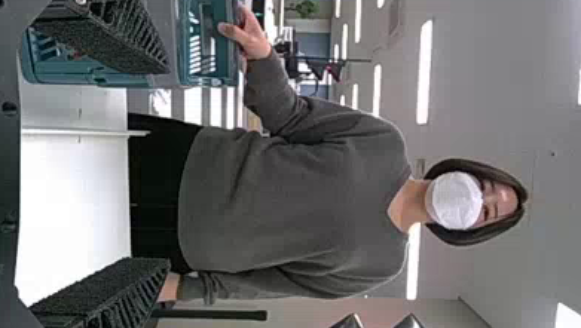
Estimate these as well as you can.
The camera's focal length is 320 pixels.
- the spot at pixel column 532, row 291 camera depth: 214.3 centimeters
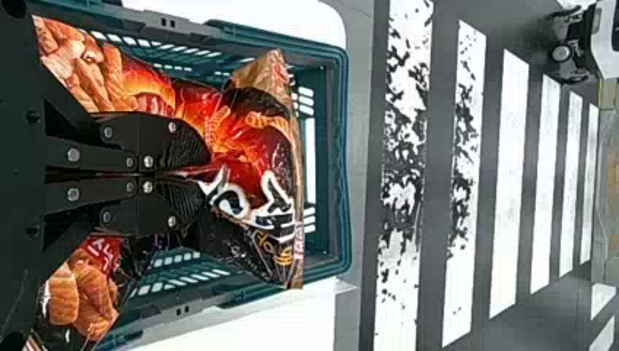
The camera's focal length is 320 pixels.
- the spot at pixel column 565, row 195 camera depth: 378.7 centimeters
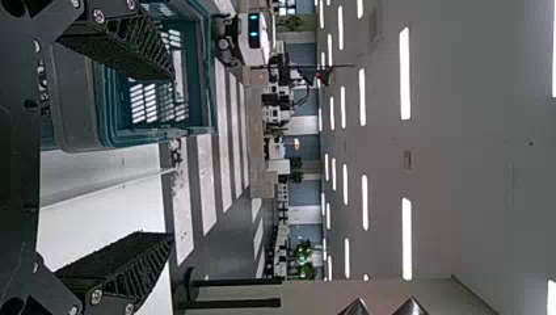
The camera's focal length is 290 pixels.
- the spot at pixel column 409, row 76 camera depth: 389.7 centimeters
